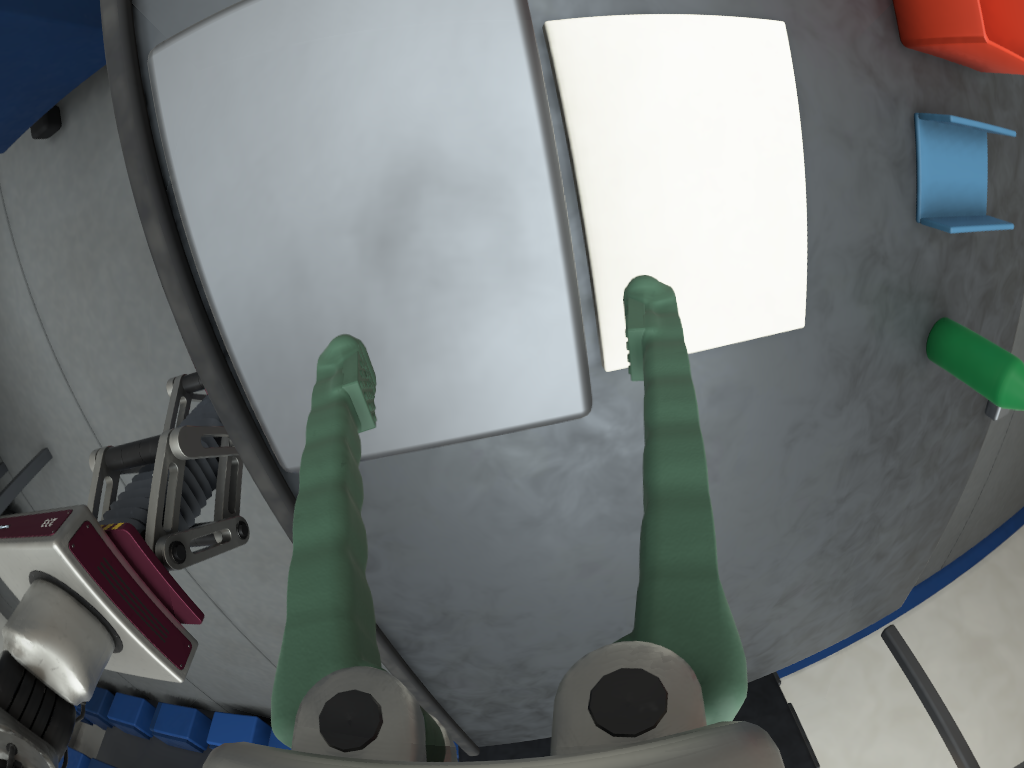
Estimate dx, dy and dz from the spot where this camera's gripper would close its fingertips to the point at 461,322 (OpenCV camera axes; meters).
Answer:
(-0.021, -0.015, 0.082)

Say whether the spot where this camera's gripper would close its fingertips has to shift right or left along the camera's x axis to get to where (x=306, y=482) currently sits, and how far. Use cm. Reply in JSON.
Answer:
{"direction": "left", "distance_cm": 4.1}

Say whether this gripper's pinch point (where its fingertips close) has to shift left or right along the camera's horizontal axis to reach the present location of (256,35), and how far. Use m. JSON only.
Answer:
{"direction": "left", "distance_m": 0.127}

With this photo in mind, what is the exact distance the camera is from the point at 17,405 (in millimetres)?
1304

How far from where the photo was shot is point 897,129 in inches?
12.66

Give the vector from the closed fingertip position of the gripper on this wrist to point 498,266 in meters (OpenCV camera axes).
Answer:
(-0.001, -0.043, 0.069)

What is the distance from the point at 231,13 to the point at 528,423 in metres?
0.30

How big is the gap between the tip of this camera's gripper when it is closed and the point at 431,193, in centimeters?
9.8

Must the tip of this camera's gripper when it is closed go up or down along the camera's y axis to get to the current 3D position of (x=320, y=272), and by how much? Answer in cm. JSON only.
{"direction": "up", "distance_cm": 4.1}

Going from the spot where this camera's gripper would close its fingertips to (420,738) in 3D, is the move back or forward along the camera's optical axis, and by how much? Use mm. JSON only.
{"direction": "back", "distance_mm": 127}

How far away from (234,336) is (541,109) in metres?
0.22

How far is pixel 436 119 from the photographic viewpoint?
0.20 m

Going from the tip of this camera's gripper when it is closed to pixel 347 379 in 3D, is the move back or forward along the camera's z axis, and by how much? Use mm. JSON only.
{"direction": "back", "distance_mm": 33}

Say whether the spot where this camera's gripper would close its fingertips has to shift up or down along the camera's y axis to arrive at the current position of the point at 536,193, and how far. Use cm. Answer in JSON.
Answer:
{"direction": "up", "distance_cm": 7.9}

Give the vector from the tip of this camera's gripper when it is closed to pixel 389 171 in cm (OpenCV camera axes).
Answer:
(-5.6, -8.8, 4.1)

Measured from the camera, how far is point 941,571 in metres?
2.74

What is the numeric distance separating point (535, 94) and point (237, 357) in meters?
0.23

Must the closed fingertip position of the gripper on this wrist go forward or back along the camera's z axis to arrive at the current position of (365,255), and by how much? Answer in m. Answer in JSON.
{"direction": "forward", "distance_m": 0.060}

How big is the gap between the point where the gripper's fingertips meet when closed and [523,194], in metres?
0.10

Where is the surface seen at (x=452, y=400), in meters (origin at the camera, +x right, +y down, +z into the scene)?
(-0.036, 0.010, 0.276)
